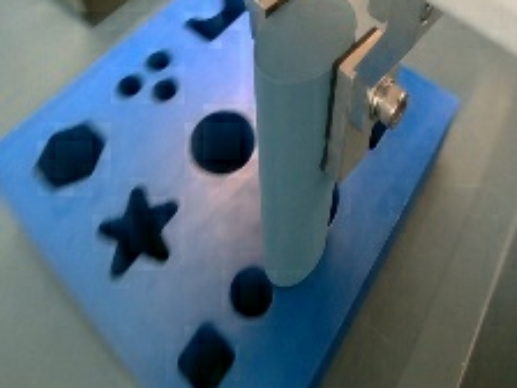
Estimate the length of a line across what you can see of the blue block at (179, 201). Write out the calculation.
Real size ≈ 23.2 cm
Endpoints: (34, 118), (358, 304)
Apparent size = √((358 − 34)² + (304 − 118)²) = 374 px
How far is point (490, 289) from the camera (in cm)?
24.2
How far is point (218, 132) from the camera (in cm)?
25.7
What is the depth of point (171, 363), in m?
0.172
